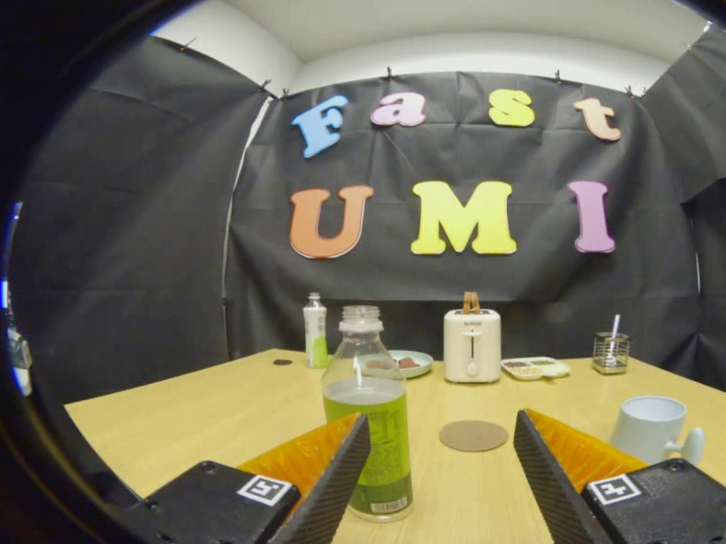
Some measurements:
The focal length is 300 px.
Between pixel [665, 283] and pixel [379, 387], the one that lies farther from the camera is pixel [665, 283].
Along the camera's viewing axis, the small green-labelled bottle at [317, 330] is 0.721 m out.
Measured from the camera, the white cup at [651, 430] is 0.122 m away.
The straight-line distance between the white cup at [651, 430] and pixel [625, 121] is 1.377 m.
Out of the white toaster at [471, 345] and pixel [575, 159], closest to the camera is the white toaster at [471, 345].
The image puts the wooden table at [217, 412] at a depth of 0.379 m.
